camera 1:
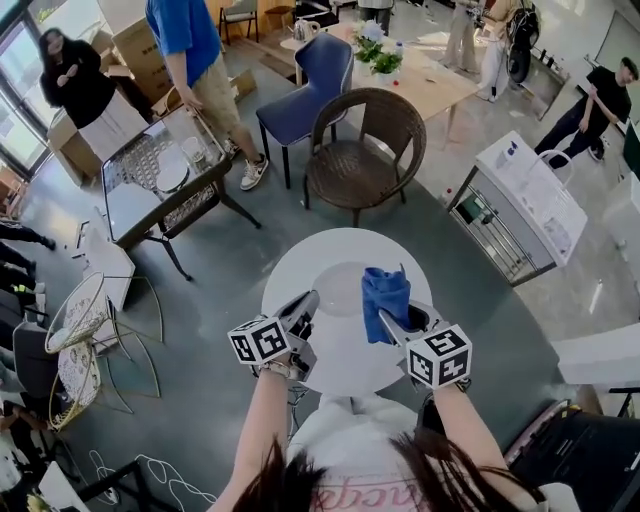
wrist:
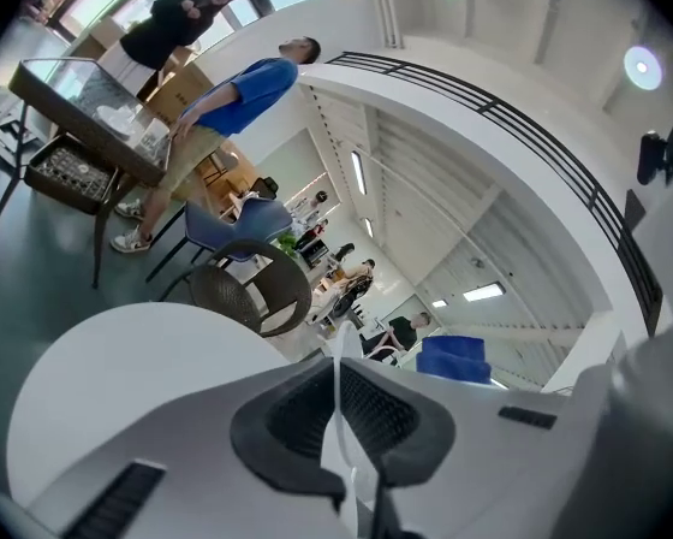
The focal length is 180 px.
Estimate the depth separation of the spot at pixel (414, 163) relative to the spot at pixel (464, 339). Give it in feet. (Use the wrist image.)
7 ft
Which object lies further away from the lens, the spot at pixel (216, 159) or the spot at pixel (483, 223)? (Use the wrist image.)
The spot at pixel (216, 159)
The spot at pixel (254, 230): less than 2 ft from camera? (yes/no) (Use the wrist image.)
No
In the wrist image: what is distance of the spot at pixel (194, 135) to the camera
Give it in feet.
2 ft
